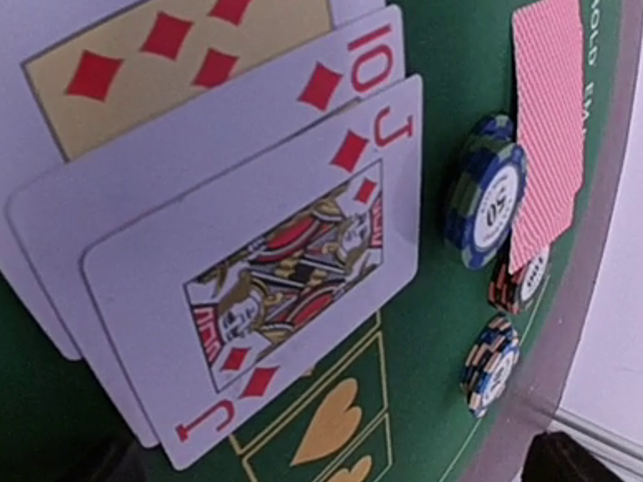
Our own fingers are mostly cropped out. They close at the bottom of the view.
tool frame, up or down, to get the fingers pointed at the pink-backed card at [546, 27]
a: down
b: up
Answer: b
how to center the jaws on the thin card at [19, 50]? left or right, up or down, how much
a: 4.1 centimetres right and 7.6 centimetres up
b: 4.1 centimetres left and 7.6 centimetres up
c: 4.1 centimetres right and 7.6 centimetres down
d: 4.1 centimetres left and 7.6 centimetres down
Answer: b
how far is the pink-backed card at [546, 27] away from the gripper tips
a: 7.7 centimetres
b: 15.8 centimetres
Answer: b
